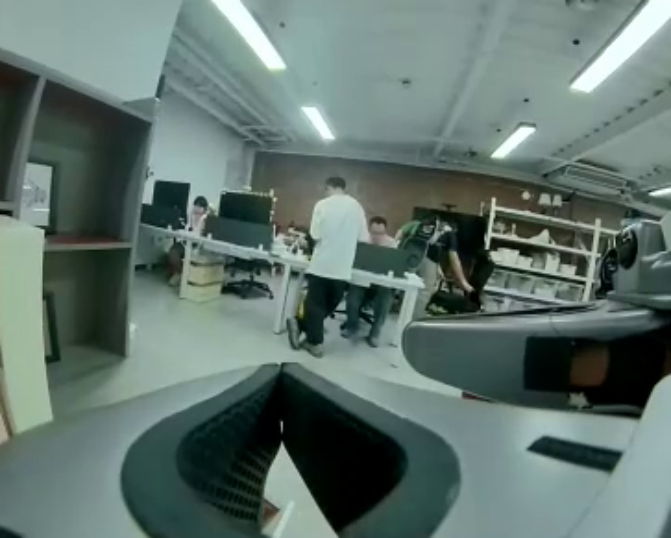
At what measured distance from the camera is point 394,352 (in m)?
2.792

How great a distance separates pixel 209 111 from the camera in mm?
3541

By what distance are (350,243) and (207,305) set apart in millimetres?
1707

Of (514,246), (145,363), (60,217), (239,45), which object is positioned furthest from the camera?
(514,246)

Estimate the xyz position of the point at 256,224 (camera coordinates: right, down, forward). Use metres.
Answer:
(-0.754, -0.422, 2.563)

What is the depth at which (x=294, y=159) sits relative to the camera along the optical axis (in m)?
4.948

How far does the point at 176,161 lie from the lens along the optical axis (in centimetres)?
328.2

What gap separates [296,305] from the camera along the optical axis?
2872 mm

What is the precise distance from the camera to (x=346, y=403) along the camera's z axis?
0.269ft

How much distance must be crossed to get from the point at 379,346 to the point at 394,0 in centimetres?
304.8

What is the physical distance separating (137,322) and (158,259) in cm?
173.3

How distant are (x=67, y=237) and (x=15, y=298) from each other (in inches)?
9.89

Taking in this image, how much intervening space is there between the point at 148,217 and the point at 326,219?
7.003 ft

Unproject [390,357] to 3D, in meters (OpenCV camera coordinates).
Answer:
(0.530, 0.831, 2.648)

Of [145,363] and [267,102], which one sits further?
[267,102]

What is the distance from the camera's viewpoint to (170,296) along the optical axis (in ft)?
8.953

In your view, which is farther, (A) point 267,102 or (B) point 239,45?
(A) point 267,102

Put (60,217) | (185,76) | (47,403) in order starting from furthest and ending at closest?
(185,76)
(60,217)
(47,403)

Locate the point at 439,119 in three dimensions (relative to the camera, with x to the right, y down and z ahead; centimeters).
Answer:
(154.3, -205.7, 362.4)

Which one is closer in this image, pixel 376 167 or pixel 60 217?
pixel 60 217

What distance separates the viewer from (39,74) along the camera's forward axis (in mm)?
201

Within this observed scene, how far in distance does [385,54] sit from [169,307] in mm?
3339

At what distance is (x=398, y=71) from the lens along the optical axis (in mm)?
2580
